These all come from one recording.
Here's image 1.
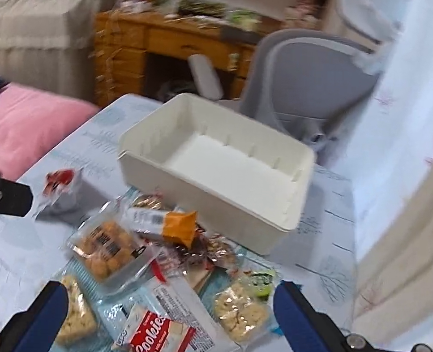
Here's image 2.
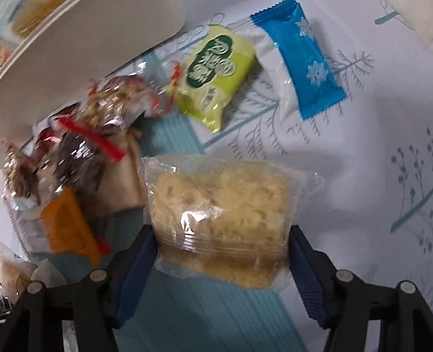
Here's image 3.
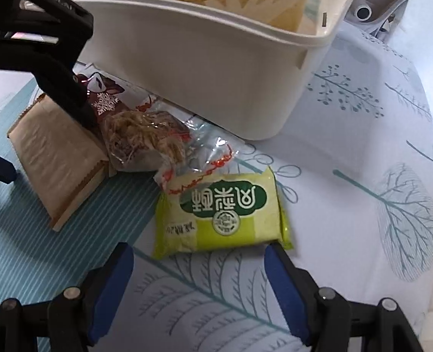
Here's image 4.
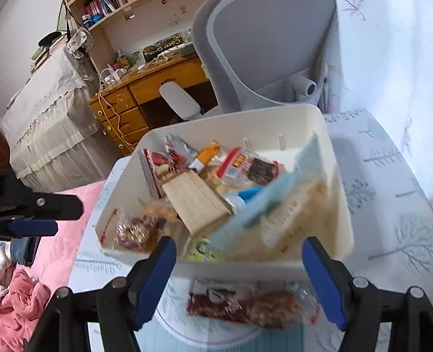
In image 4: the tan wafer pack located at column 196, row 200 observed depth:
27.5cm
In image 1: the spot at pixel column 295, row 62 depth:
59.9cm
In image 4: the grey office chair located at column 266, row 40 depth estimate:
42.0cm
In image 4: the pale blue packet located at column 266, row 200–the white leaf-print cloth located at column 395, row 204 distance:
21.9cm
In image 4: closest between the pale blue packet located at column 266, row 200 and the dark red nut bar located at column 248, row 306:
the pale blue packet
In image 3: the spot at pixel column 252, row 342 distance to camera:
10.3cm
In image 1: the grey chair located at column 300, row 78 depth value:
65.5cm
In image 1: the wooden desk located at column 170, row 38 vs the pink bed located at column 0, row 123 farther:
the wooden desk
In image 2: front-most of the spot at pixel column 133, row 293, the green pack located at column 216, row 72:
the spot at pixel column 133, row 293
